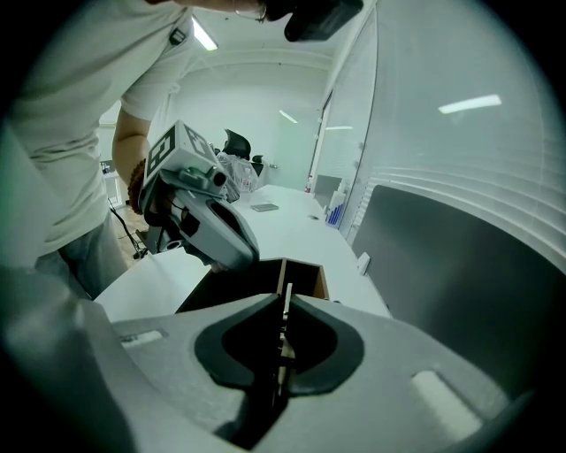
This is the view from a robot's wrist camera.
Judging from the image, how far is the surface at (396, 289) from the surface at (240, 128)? Looks like 351.1 cm.
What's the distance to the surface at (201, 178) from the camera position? Its depth is about 12.3 cm.
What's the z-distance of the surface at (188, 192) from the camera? 10.9 cm from the camera.
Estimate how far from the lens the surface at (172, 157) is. Close to 9.3 cm.
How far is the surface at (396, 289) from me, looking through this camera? The camera is 24.3 cm from the surface at (396, 289).
